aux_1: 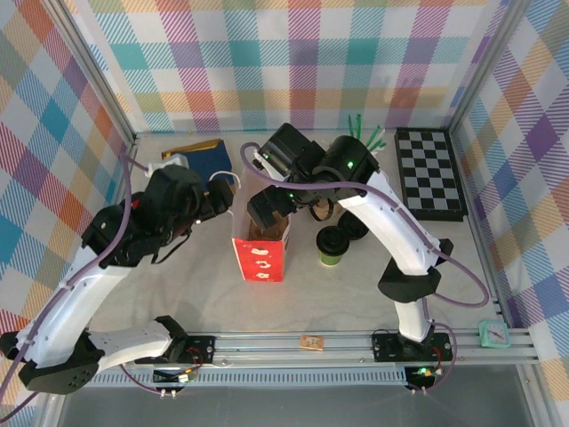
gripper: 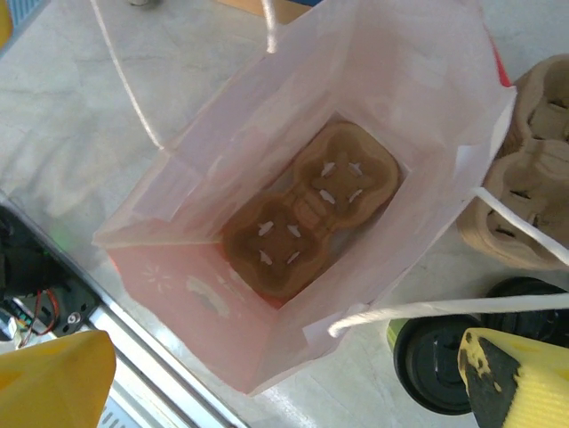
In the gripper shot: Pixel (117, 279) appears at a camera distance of 17.6 inches.
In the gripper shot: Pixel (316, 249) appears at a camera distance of 15.4 inches.
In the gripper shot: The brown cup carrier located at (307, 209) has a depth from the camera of 15.8 inches.
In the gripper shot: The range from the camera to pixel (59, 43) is 19.2 inches.
